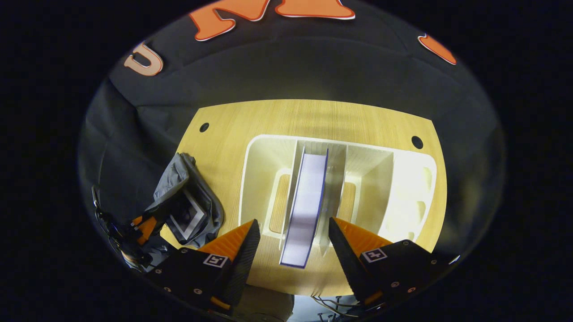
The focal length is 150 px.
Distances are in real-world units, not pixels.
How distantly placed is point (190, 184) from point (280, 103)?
47.9 cm

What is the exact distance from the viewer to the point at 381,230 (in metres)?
0.168

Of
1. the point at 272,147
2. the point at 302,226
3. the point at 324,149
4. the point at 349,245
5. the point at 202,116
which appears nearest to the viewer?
the point at 349,245

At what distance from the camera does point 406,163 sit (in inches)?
6.93

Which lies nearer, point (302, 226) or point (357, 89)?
point (302, 226)

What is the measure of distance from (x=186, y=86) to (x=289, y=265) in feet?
2.298

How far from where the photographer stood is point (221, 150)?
49.4 centimetres

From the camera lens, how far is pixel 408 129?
0.369 m

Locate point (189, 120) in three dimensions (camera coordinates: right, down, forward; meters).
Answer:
(-0.550, -0.282, 0.640)

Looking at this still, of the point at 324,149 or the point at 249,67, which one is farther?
the point at 249,67

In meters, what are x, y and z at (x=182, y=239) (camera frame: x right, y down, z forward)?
(-0.373, 0.301, 0.341)

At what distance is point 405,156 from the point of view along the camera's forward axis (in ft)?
0.577

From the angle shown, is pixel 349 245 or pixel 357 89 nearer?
pixel 349 245

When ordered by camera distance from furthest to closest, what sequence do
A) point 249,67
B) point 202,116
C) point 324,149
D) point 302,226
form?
point 202,116 → point 249,67 → point 324,149 → point 302,226

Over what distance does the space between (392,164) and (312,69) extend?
0.337 metres

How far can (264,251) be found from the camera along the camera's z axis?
1.106 feet

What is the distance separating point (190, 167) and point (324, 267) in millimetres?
582

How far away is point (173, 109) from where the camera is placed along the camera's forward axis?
0.520m

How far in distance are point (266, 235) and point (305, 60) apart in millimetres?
545

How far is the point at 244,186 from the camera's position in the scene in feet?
0.835

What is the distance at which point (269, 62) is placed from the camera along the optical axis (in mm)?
302

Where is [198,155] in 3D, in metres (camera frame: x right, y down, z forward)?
(-0.365, -0.044, 0.516)

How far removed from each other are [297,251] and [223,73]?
1.799ft
